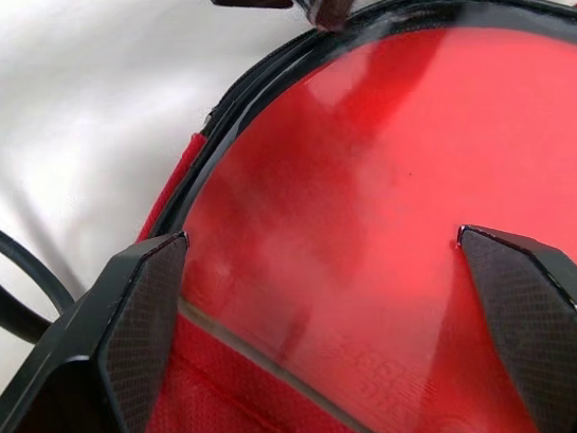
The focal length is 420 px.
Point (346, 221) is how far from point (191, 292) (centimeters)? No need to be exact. ~4 cm
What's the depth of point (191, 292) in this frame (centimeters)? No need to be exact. ~10 cm
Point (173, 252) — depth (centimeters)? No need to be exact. ~9 cm
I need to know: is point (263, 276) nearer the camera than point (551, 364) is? no
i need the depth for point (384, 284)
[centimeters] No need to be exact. ~10 cm
